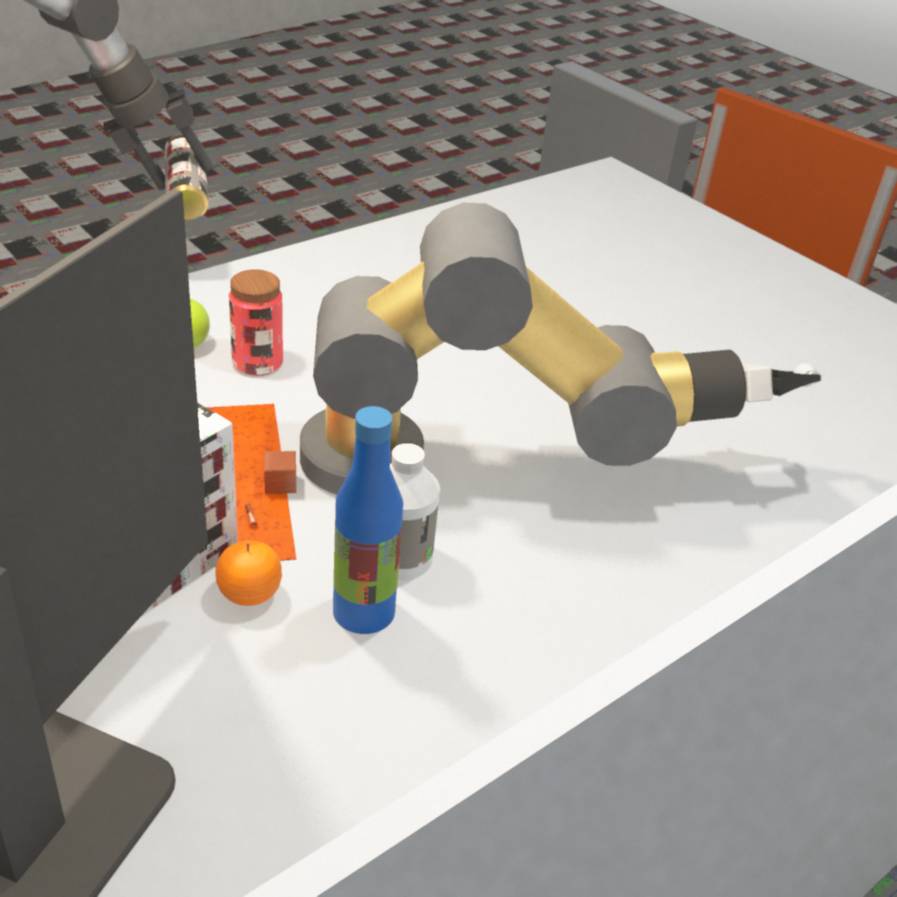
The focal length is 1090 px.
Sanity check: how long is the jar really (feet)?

About 0.4 ft

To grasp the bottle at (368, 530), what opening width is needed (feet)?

About 0.2 ft

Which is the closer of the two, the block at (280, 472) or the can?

The block

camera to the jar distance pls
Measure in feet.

About 4.2 ft

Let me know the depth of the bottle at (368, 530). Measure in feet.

About 3.1 ft

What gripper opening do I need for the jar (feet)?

About 0.2 ft

